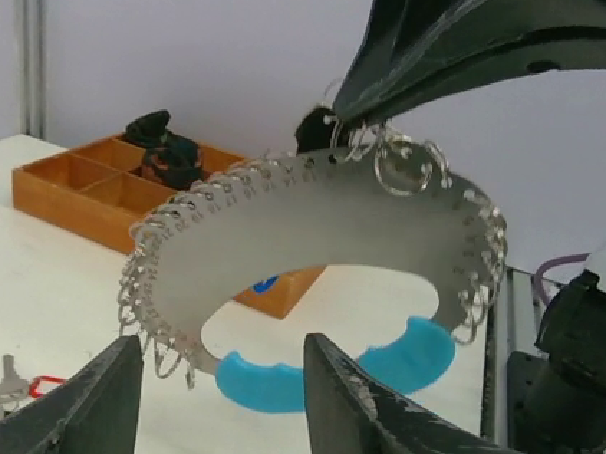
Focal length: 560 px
Am I, at my fingertips, closer than 0.4 metres to the small key @ (12, 390)? Answer yes or no.
Yes
